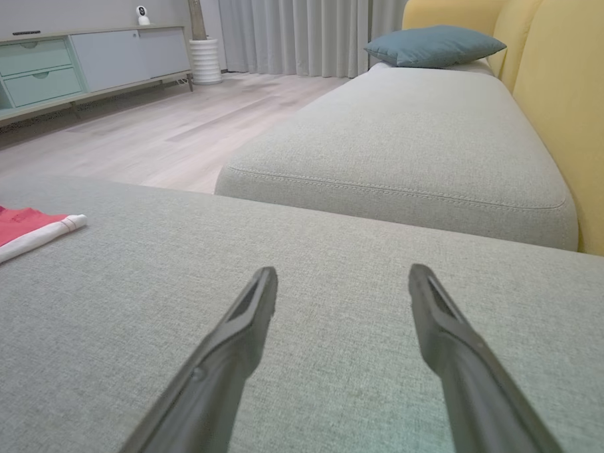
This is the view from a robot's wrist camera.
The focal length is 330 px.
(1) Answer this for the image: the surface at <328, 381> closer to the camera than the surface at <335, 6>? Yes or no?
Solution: Yes.
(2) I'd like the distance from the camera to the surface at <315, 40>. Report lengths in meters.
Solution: About 3.47m.
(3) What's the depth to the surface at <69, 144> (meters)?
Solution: About 1.85m.
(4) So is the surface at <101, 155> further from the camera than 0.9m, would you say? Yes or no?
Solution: Yes.
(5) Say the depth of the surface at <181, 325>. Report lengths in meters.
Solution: About 0.19m.
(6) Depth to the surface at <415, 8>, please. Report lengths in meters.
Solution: About 2.35m.
